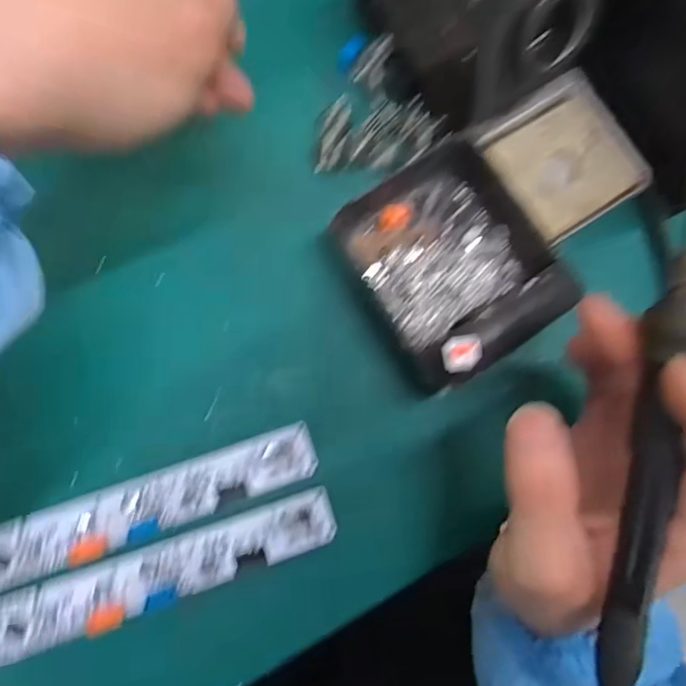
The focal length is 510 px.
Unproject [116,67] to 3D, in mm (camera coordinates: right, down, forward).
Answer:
(-55, -67, 124)

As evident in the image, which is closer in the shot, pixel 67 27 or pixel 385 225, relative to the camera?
pixel 67 27

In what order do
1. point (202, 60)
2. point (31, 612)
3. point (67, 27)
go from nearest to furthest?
point (67, 27) < point (202, 60) < point (31, 612)

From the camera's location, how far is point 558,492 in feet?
0.57

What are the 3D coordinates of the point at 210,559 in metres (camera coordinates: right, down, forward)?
(-0.056, 0.091, 0.215)

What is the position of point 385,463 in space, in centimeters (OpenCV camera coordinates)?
(2.0, 5.6, 24.0)

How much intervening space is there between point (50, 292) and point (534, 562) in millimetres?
225

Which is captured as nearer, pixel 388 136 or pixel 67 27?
pixel 67 27

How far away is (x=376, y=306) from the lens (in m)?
0.24

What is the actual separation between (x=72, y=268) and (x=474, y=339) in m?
0.18

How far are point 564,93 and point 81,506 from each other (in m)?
0.29

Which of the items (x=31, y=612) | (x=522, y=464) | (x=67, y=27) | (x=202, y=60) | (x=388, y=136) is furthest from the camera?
(x=388, y=136)

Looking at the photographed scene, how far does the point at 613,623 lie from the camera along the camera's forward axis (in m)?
0.17

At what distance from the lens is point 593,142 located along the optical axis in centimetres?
25.2

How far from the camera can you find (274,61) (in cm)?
25.9

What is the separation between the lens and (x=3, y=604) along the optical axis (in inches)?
8.16

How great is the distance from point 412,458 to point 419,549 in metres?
0.04

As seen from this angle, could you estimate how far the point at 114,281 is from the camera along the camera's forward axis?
0.24 metres

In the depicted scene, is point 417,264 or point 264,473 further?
point 417,264

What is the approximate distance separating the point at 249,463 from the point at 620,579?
0.476 ft

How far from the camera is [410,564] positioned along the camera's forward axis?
0.24 m

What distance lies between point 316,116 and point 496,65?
0.09 m

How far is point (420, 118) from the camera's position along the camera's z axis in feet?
0.82
